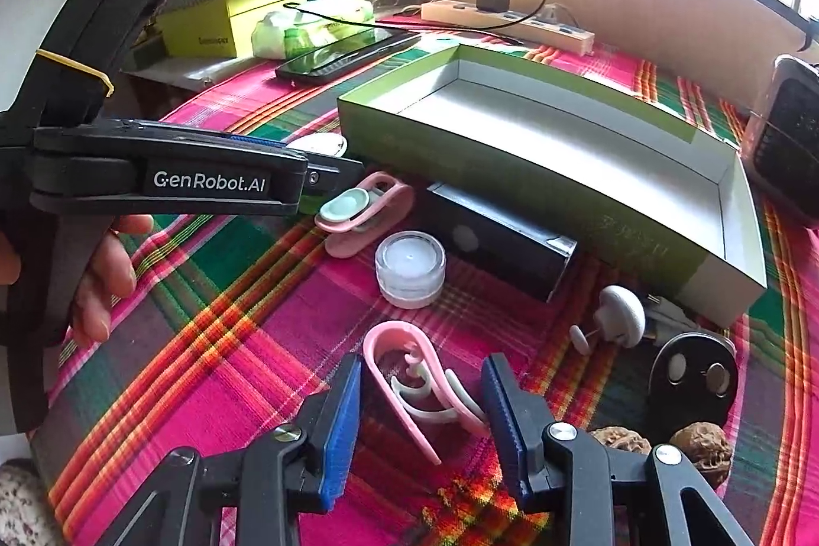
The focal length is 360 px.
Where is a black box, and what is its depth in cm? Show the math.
Location: (519, 252)
Edge pixels: (478, 267), (504, 210)
Apparent size = √((504 − 478)² + (267 − 210)²) = 63 px
Physical size ≈ 2.6 cm
Distance = focal length × physical size / apparent size = 360 × 2.6 / 63 = 14.9 cm
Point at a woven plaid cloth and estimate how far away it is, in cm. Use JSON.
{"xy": [240, 319], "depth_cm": 13.9}
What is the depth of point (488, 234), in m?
0.141
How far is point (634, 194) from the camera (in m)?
0.190
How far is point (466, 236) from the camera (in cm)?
14.7
